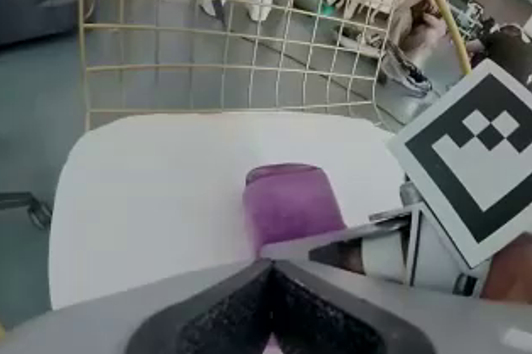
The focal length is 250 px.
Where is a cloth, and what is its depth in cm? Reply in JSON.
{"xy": [293, 205], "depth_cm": 18.5}
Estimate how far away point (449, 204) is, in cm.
8.5
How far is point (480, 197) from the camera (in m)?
0.08
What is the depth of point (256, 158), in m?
0.27
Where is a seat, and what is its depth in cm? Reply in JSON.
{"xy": [144, 202], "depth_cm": 18.4}
